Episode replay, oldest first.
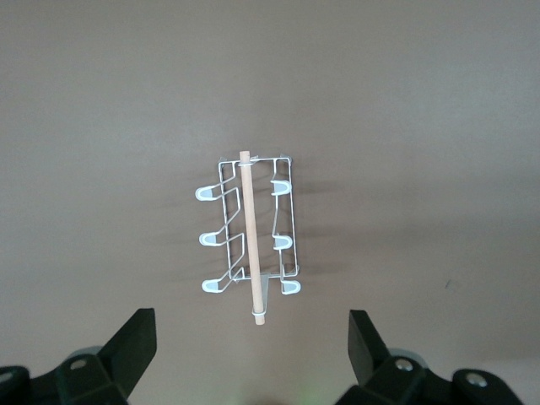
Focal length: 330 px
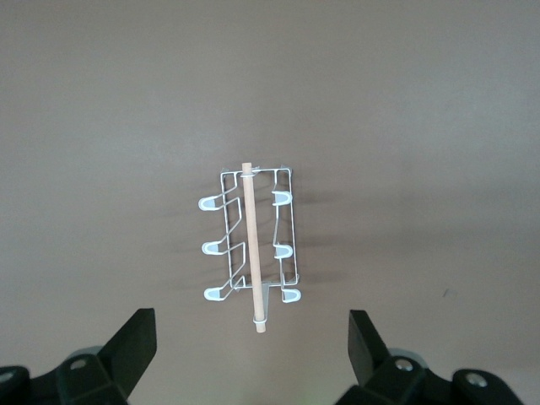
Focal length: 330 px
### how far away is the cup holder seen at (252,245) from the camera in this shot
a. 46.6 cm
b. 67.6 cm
a

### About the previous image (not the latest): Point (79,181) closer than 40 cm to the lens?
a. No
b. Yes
a

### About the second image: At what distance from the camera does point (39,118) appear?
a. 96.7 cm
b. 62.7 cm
b

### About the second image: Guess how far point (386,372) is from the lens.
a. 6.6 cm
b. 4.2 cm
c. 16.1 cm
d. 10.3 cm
d

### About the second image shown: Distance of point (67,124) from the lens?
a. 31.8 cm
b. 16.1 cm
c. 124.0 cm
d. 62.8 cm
d

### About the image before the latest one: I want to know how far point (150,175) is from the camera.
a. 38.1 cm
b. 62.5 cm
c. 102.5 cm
b

